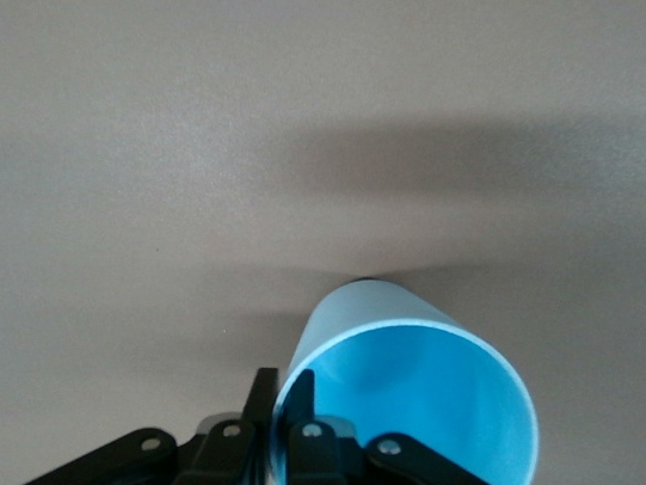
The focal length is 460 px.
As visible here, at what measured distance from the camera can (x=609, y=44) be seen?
18.3 centimetres

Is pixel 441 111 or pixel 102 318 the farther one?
pixel 102 318

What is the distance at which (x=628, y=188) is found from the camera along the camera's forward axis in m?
0.192

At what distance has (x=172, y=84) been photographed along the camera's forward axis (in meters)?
0.197

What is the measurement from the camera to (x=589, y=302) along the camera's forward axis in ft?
0.662

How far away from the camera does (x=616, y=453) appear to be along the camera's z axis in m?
0.214

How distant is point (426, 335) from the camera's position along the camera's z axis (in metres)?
0.208

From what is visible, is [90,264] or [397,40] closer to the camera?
[397,40]

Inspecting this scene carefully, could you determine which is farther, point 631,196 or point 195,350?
point 195,350

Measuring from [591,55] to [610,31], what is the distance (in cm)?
1.1

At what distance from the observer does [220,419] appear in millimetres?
131

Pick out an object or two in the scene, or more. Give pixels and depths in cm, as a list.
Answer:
- cup [411, 391]: 20.6 cm

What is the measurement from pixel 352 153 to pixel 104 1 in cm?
12.5

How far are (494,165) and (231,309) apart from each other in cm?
13.2

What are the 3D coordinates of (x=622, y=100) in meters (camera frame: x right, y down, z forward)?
(0.120, -0.057, 0.186)

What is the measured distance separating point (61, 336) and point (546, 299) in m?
0.227

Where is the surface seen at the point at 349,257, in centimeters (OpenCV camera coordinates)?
(1.2, 0.7, 20.6)

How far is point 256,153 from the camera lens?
200 millimetres
